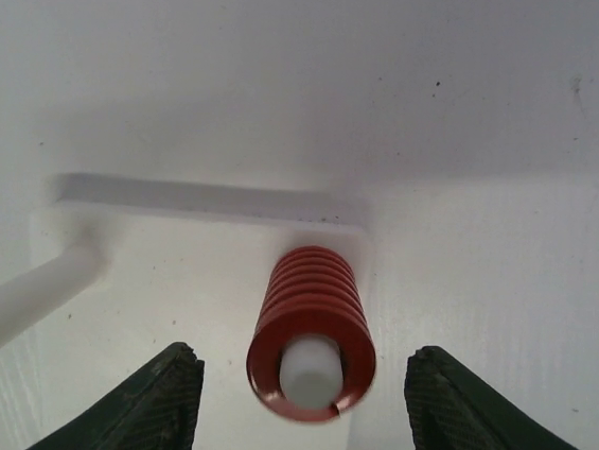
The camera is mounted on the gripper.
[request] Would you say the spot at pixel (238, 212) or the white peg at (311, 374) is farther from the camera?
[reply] the spot at pixel (238, 212)
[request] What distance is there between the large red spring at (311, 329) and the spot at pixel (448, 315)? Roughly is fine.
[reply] 89 mm
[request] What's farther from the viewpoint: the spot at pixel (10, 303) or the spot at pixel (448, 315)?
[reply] the spot at pixel (448, 315)
